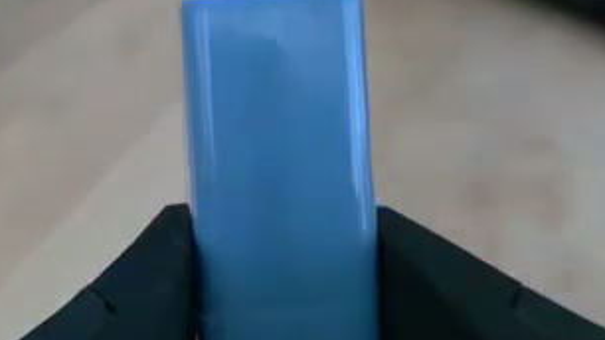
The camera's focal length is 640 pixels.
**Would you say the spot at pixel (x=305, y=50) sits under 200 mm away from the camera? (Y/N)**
Y

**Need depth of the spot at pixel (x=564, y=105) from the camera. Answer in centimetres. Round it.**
Roughly 50 cm.

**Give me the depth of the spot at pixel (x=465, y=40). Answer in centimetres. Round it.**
It's 52 cm away.

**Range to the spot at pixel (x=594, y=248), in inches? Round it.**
16 in.

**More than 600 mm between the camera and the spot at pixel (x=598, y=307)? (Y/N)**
N

